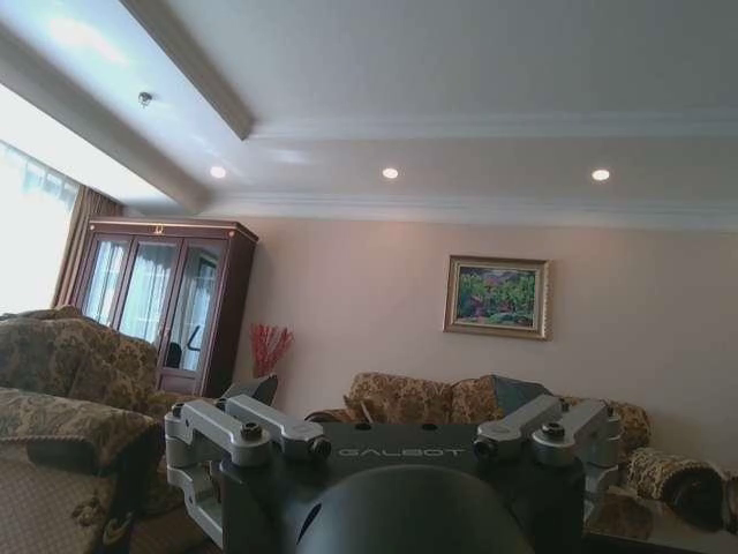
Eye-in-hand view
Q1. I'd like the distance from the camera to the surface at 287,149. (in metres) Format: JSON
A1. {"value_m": 3.44}

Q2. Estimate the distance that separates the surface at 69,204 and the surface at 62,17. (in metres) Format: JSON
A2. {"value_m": 2.26}

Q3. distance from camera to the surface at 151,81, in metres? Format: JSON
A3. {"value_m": 2.79}

